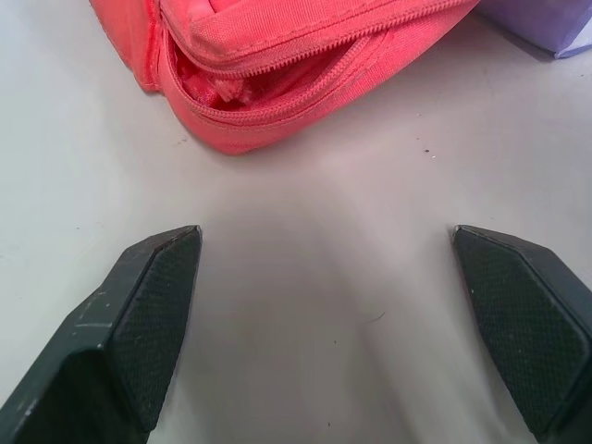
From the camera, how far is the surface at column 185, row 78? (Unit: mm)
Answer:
Approximately 101 millimetres.
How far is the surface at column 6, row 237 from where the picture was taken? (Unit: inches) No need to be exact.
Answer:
About 4 inches from the camera.
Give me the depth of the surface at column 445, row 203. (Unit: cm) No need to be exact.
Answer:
Roughly 11 centimetres from the viewpoint.
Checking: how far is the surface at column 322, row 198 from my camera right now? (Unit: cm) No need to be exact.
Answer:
Its depth is about 11 centimetres.
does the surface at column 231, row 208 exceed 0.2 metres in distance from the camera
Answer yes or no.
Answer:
No.
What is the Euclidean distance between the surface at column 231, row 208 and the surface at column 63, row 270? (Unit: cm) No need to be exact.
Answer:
approx 5 centimetres
